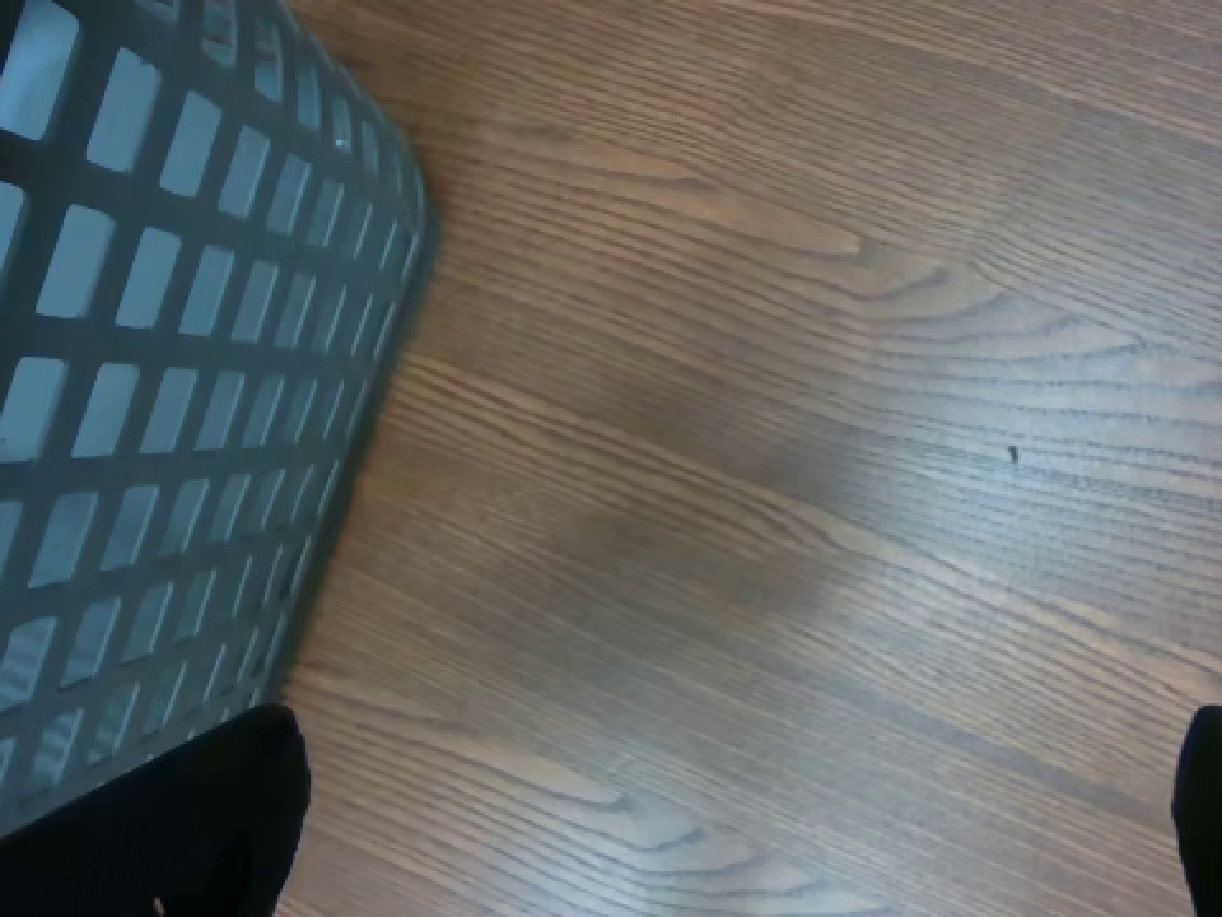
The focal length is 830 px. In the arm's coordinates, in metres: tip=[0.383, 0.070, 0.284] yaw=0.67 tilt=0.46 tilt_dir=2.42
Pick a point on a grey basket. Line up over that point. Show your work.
Grey basket: pixel (171, 230)
Spot straight below the gripper: (777, 530)
Offset right in the image ~ -0.159 m
Offset up in the image ~ 0.093 m
Image right, in the arm's axes = (cos(yaw), sin(yaw)) = (cos(0.67), sin(0.67)) = (0.784, 0.621)
Image up, in the arm's axes = (-sin(yaw), cos(yaw)) = (-0.621, 0.784)
Move = offset right * image right + offset up * image up = -0.159 * (0.784, 0.621) + 0.093 * (-0.621, 0.784) = (-0.182, -0.026) m
New position = tip + move = (0.383, 0.070) + (-0.182, -0.026) = (0.201, 0.044) m
Distance to move = sqrt((-0.182)**2 + (-0.026)**2) = 0.184 m
Lined up already (within 0.02 m)? 0.184 >= 0.02, so no
